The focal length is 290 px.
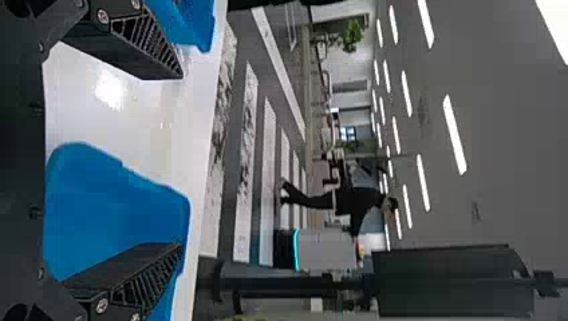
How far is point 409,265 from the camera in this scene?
1516 millimetres

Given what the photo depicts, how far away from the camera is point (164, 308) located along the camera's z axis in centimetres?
41.8

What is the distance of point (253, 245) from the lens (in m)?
3.150

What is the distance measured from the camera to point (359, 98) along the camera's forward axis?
9.097 metres

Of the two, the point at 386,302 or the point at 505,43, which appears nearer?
the point at 386,302

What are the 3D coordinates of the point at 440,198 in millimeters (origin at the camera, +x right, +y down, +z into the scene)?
(2908, 760, 5558)

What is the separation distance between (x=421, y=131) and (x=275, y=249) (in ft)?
13.846

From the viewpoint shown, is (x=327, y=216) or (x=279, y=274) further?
(x=327, y=216)

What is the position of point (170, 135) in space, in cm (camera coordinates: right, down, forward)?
(-23.4, -4.7, 57.8)

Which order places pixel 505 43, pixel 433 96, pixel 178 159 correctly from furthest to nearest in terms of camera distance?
pixel 433 96, pixel 505 43, pixel 178 159

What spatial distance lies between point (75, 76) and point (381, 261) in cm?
156.6

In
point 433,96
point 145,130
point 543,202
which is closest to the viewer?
point 145,130

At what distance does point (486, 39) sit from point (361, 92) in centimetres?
570.1

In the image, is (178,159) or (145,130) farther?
(178,159)

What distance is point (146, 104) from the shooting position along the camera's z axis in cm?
51.7

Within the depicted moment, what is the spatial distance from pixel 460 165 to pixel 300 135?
3364 mm

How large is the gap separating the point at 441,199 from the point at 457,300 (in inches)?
180.02

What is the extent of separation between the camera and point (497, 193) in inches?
132.25

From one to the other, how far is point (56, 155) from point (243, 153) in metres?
2.818

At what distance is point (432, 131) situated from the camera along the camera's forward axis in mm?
5741

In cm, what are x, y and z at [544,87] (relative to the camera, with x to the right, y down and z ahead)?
(219.7, -61.6, 247.8)

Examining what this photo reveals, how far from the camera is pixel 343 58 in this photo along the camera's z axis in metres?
8.726

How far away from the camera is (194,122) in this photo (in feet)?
2.208
